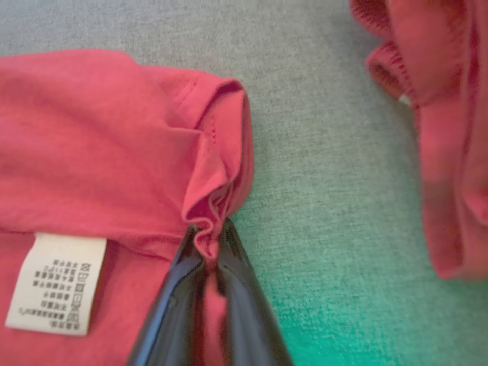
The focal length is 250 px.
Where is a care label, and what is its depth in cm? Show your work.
Location: (57, 282)
Opposite edges: (45, 332), (65, 235)
Apparent size = sqrt((65 - 45)^2 + (332 - 235)^2) = 99 px
Actual size ≈ 3.4 cm
Distance = focal length * actual size / apparent size = 250 * 3.4 / 99 = 8.6 cm
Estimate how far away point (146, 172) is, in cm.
9.7
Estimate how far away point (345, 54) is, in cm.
11.7
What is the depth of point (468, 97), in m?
0.063
